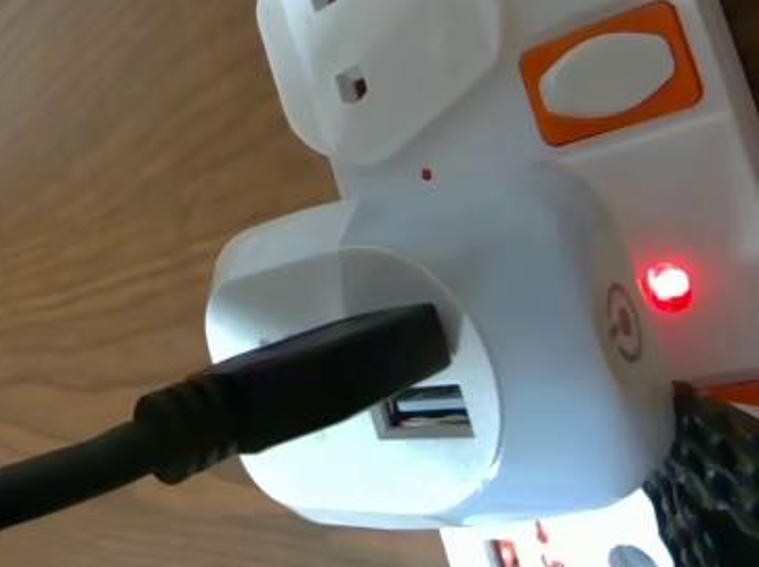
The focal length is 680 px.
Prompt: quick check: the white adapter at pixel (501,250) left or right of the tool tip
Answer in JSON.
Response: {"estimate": "right"}

